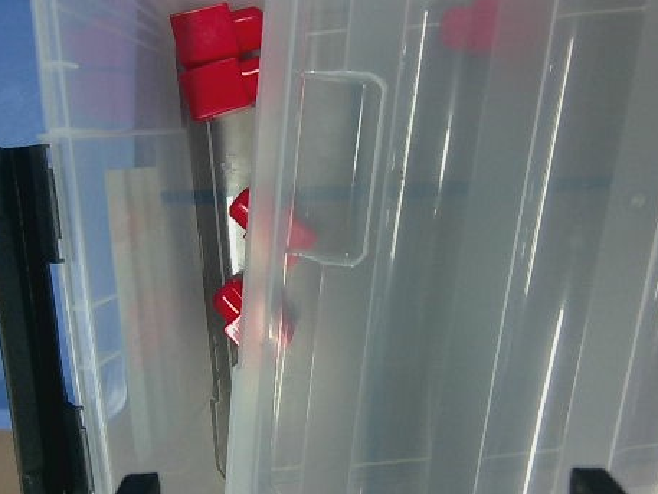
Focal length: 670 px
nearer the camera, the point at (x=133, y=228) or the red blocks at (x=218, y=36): the point at (x=133, y=228)
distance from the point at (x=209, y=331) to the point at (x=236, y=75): 18 cm
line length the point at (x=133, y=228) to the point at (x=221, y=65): 13 cm
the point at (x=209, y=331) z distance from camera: 47 cm
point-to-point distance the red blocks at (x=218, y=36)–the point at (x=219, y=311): 18 cm
